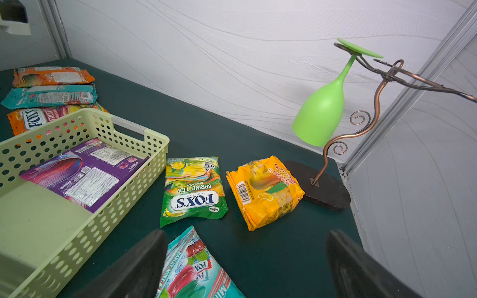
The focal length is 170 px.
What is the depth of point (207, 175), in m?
0.42
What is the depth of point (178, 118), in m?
0.59
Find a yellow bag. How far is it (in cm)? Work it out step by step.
Position in the image: (269, 194)
Edges: (254, 160), (279, 217)
Size in pixels = √((279 − 254)² + (217 − 160)²) = 62 px
Real size ≈ 14.8 cm
Distance from the camera = focal length × real size ÷ size in pixels = 170 × 14.8 ÷ 62 = 40.6 cm
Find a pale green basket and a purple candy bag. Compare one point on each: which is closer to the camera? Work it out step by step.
Pale green basket: at (52, 234), depth ≈ 26.4 cm
Purple candy bag: at (85, 174), depth ≈ 32.5 cm
Compare the depths: 26.4 < 32.5
Answer: pale green basket
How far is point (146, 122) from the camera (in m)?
0.53
